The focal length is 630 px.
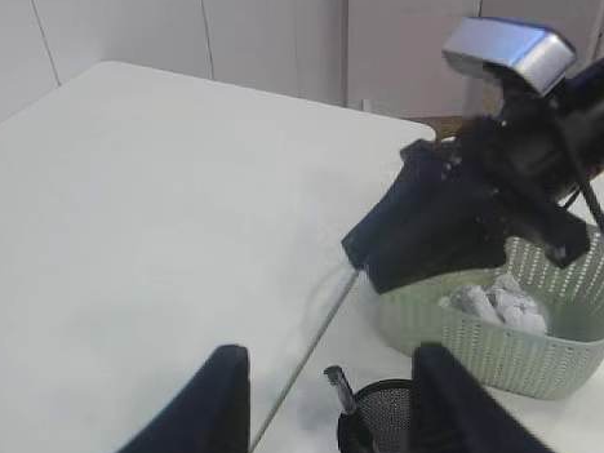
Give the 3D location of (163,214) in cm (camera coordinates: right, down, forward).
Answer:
(-16.8, -1.4, 77.3)

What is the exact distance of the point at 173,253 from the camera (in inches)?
28.19

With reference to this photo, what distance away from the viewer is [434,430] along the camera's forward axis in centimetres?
9.8

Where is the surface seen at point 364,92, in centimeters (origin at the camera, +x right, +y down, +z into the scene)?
(21.0, -45.0, 212.0)

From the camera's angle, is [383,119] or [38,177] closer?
[38,177]

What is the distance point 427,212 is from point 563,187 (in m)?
0.083

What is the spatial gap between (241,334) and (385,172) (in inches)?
12.43

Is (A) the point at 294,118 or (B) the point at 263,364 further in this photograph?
(A) the point at 294,118

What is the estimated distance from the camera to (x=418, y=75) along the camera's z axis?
6.696 feet

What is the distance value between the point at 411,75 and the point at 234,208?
1.422 meters

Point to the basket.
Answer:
[511, 352]

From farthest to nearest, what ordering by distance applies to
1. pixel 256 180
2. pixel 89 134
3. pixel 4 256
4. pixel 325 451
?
pixel 89 134 → pixel 256 180 → pixel 4 256 → pixel 325 451

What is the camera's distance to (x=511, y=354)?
0.503m

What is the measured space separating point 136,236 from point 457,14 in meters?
1.469

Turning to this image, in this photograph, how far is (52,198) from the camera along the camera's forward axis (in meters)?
0.807

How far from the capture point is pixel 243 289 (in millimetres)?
666

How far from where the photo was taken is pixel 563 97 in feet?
1.258

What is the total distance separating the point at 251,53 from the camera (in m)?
1.536
